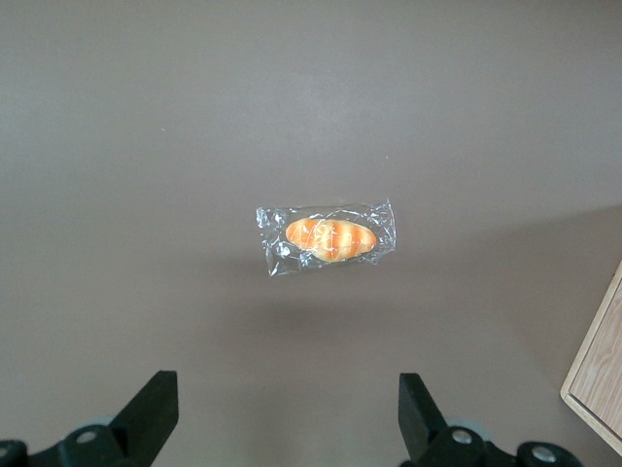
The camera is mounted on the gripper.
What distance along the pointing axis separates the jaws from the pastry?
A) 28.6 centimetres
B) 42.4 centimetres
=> B)
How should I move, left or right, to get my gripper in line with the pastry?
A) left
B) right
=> B)
